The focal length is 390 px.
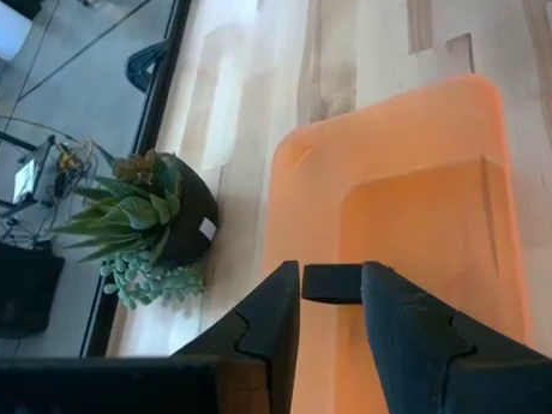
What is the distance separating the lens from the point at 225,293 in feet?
1.048

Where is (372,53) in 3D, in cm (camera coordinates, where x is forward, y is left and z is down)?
(30.9, -7.8, -12.3)

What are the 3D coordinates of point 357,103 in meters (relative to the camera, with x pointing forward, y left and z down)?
(0.300, -0.063, -0.080)

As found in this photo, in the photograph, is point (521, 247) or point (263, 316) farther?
point (521, 247)

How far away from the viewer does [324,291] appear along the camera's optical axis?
0.713 ft

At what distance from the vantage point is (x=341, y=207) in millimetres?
273

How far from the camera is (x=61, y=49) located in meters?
4.003

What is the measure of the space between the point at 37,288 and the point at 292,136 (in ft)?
8.449

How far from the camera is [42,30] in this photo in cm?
464.7

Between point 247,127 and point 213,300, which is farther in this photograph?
point 247,127

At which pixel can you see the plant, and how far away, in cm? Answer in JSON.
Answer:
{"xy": [143, 232], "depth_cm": 28.7}

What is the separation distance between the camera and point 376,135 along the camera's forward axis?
8.79 inches

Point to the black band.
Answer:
(331, 282)

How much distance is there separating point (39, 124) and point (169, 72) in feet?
12.286

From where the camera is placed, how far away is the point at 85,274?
2.234m

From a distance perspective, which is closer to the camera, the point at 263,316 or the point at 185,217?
the point at 263,316

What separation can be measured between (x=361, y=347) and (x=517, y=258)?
0.328 feet

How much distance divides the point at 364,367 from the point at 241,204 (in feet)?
0.569

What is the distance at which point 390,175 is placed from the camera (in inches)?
10.05

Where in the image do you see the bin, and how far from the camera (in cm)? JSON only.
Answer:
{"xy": [425, 171], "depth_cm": 24.2}
